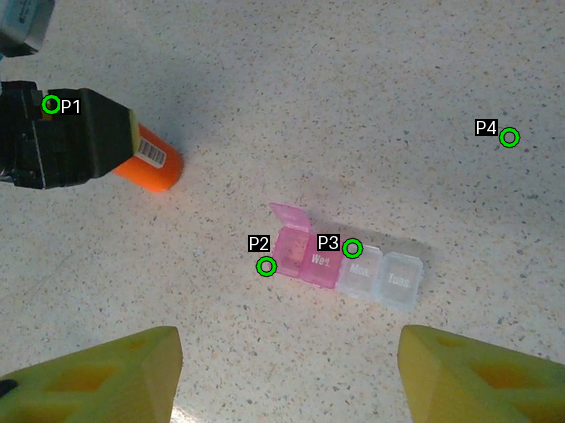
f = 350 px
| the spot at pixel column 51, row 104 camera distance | 21.8cm |
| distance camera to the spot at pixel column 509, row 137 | 27.6cm |
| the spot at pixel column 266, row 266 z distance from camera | 30.5cm |
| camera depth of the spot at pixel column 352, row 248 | 26.5cm |
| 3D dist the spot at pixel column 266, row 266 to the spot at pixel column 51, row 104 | 19.6cm |
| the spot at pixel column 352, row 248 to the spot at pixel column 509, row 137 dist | 15.7cm |
